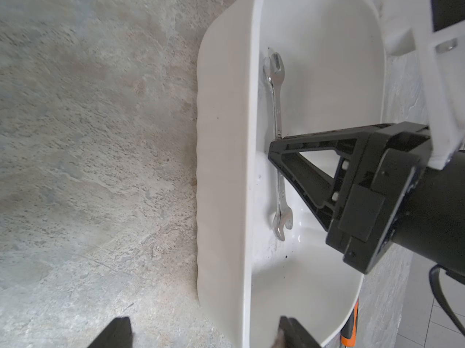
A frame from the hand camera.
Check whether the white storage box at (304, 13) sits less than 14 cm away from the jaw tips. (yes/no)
no
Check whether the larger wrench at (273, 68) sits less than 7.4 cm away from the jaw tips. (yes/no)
no
